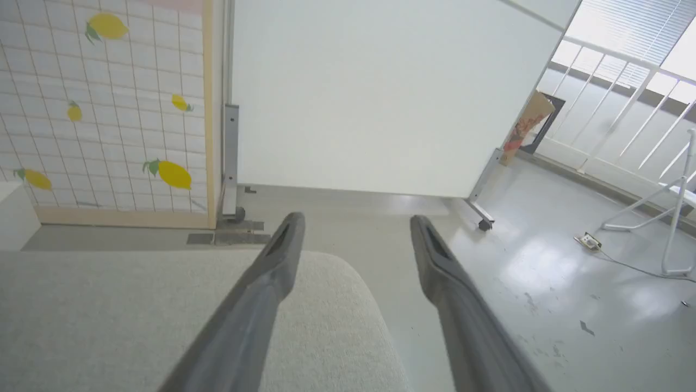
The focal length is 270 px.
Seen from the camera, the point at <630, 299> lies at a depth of 99 centimeters.
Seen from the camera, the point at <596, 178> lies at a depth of 202 centimeters.
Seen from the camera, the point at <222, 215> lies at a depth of 89 centimeters.
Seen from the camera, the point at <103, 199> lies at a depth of 72 centimeters.
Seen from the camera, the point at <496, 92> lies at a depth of 106 centimeters.
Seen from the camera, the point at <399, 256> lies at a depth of 94 centimeters.
